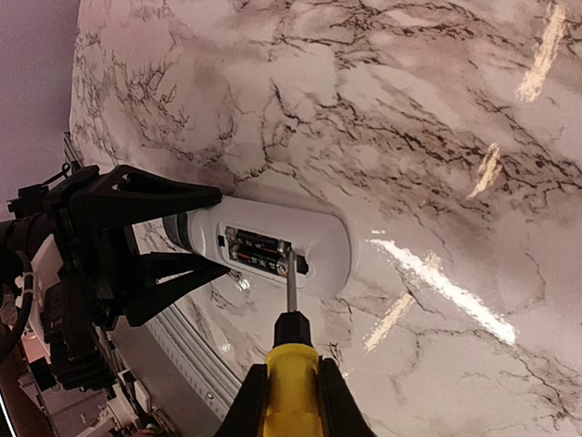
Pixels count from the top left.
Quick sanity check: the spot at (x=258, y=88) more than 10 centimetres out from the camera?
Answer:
yes
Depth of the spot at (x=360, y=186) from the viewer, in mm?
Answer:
142 millimetres
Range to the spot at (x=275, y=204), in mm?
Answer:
181 millimetres
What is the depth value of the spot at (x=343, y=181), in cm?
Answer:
14.7 centimetres
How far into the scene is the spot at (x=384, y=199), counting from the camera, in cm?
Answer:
13.6 centimetres
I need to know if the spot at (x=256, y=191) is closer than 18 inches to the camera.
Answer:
yes
